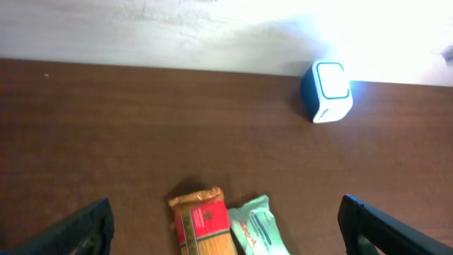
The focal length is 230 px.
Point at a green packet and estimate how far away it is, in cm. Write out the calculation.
Position in the image: (252, 219)
Endpoints: (237, 239), (276, 224)
Apparent size = √((276 - 237)² + (239 - 224)²) = 42 px
Actual size ≈ 6.8 cm
Depth = focal length · actual size / apparent size = 230 · 6.8 / 42 = 37.2 cm
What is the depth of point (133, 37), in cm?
45.9
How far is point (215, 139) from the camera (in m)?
0.462
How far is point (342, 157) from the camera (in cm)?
50.4
